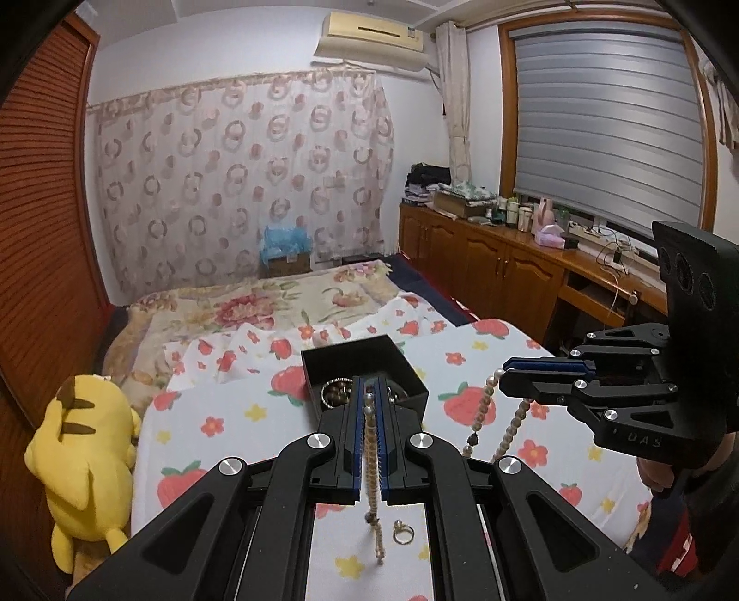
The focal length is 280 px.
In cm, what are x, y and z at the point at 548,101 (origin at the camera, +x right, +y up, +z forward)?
(119.6, 142.6, 119.9)

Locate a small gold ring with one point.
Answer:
(402, 532)

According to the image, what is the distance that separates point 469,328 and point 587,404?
17.18 inches

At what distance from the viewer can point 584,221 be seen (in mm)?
1334

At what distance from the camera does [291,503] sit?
0.179ft

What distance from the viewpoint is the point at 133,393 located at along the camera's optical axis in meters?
0.588

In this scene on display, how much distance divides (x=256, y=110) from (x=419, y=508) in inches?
87.25

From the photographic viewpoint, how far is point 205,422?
32.1 cm

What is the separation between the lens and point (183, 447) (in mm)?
280

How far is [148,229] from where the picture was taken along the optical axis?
1519 millimetres

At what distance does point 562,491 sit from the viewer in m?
0.229

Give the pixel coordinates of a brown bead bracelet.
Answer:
[337, 393]

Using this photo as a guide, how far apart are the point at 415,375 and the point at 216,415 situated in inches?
10.84

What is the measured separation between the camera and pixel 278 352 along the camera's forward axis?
0.868 metres

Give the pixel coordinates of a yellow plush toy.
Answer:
(83, 467)

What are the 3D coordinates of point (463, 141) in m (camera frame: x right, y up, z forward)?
(0.734, 1.349, 1.835)

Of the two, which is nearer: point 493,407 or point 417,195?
point 493,407

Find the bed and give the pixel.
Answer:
[287,435]

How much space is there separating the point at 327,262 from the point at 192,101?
1.700 meters

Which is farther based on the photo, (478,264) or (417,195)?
(417,195)

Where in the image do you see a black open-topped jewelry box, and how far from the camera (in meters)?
[365, 365], 0.418 meters

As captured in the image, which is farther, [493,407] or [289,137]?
[289,137]
